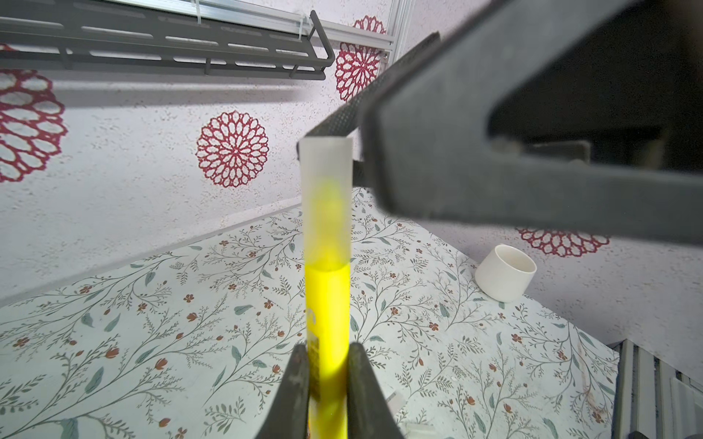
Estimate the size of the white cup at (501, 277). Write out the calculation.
Actual span: about 11.6 cm
Opposite edges: (489, 296), (520, 250)
Span in the image = sqrt((520 - 489)^2 + (296 - 250)^2) = 55 px
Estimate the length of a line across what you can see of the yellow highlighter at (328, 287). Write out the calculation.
Actual span: about 1.4 cm
Opposite edges: (305, 287), (350, 287)
Span in the image = 350 - 305 = 45 px
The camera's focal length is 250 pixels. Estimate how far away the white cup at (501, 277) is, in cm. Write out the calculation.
Distance = focal length * actual span / span in the image = 250 * 11.6 / 55 = 52.7 cm
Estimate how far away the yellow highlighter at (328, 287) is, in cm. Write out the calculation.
Distance = focal length * actual span / span in the image = 250 * 1.4 / 45 = 7.8 cm
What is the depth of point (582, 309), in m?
0.545
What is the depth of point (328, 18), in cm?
56.4
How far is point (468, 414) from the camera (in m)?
0.361
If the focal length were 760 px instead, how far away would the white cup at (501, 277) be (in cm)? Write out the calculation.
Distance = focal length * actual span / span in the image = 760 * 11.6 / 55 = 160.3 cm
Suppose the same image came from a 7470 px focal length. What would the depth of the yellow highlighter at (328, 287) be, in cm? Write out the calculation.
Distance = focal length * actual span / span in the image = 7470 * 1.4 / 45 = 232.4 cm
